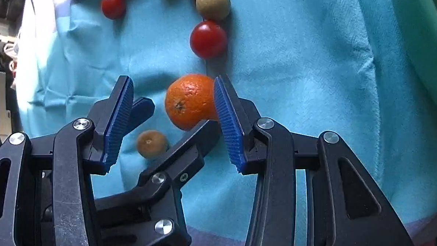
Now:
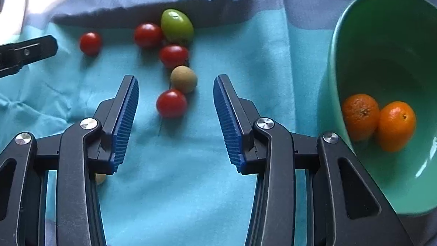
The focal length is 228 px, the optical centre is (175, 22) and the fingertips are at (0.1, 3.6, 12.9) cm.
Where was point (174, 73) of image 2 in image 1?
[198, 2]
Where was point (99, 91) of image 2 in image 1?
[136, 52]
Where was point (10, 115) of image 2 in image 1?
[67, 111]
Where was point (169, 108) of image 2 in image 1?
[206, 47]
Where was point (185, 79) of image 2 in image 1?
[212, 5]
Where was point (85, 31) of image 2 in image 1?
out of view
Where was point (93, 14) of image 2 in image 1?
out of view
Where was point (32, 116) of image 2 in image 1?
[88, 103]
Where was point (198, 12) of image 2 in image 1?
out of view
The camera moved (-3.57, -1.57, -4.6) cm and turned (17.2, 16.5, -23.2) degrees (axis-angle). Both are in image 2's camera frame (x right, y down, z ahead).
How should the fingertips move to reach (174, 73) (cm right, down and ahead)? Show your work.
Same point in image 1: (198, 2)
Lens distortion: small
With the camera's turn undone = (198, 2) rotated by (-17.2, -16.5, 23.2) degrees = (125, 67)
Disparity in x = 125 - 174 = -49 px
Pixels from centre = 125 - 175 = -50 px
Depth = (focal length * move right - pixels from centre * move ahead) / disparity = (228 * (-3.57) - (-50) * (-4.6)) / (-49) = (-813.96 - 230) / (-49) = -1043.96 / (-49) = 21.3 cm
Right of the camera = (x - centre x) * depth / focal length = (174 - 175) * 21.3 / 228 = -0.1 cm
Down from the camera = (y - centre y) * depth / focal length = (73 - 22) * 21.3 / 228 = 4.8 cm
Offset = (right, down, depth) - fingertips = (-0.1, 4.8, 21.3) - (0.1, 3.6, 12.9) = (-0.2, 1.2, 8.4) cm
If I closed now, would that point be between the fingertips? no
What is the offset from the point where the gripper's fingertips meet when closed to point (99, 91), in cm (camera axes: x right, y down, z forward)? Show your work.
Same point in image 1: (136, 52)
Lens distortion: too large to triangulate
Depth: about 23.9 cm
Right of the camera: about -8.6 cm
Down from the camera: about 7.7 cm
Offset = (right, down, depth) - fingertips = (-8.6, 7.7, 23.9) - (0.1, 3.6, 12.9) = (-8.7, 4.1, 11.0) cm
If I closed now, would that point be between the fingertips? no
